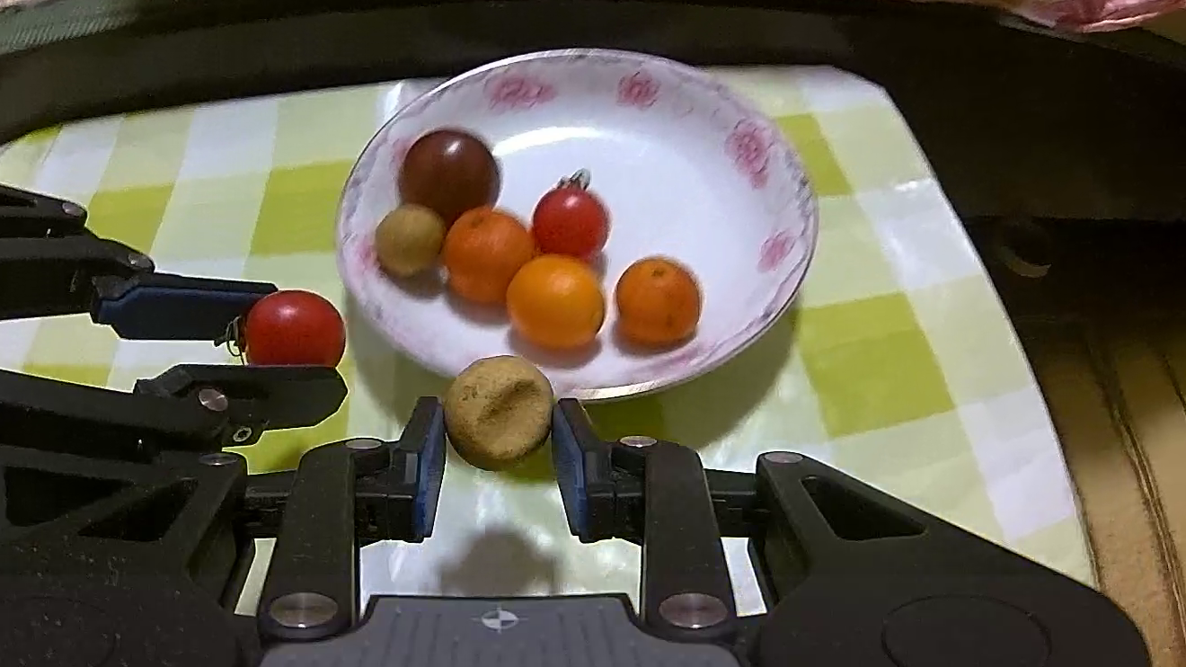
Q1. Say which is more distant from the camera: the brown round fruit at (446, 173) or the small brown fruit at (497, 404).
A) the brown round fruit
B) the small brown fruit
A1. A

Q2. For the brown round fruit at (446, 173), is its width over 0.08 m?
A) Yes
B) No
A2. B

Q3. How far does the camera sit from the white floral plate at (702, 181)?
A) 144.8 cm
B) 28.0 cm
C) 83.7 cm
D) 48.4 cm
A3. B

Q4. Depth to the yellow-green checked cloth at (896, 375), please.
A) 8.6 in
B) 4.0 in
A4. A

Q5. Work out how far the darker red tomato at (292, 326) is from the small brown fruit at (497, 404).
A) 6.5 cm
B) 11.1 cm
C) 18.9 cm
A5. A

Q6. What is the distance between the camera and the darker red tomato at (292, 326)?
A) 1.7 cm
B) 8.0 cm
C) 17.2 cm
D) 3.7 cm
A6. C

